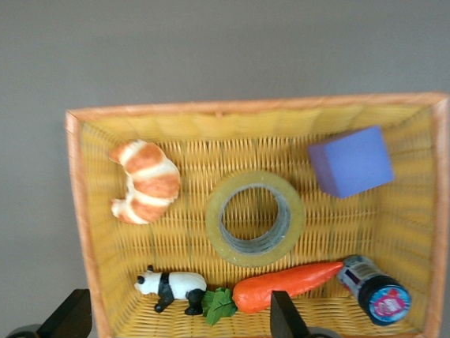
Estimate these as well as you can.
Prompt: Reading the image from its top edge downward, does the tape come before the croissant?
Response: No.

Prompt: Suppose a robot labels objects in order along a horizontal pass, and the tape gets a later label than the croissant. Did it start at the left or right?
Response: Left.

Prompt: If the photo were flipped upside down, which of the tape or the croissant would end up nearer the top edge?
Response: The tape.

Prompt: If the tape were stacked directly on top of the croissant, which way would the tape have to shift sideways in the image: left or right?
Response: Left.

